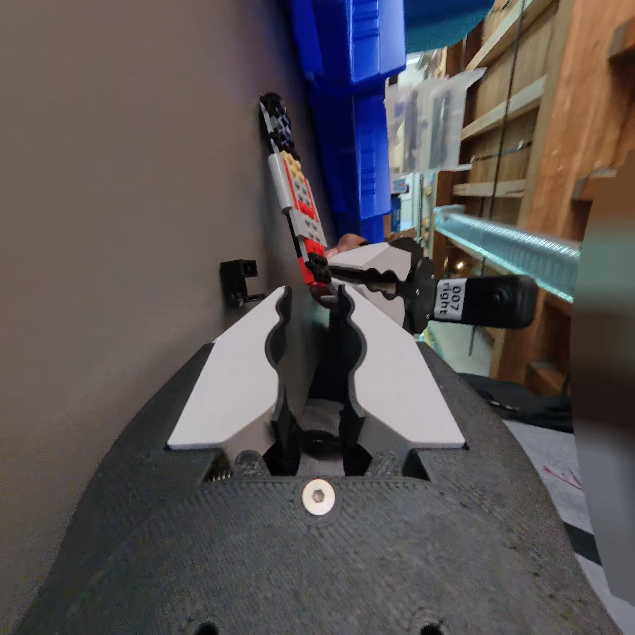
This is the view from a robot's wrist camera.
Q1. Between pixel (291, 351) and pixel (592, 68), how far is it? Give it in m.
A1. 4.31

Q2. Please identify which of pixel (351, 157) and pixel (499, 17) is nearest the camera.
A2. pixel (351, 157)

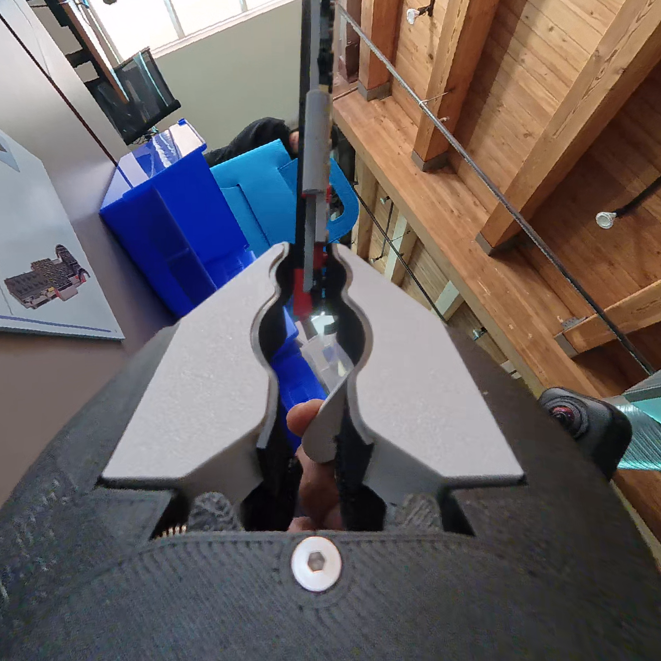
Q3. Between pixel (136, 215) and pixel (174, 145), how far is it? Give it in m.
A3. 0.12

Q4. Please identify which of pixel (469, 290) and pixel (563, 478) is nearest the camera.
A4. pixel (563, 478)

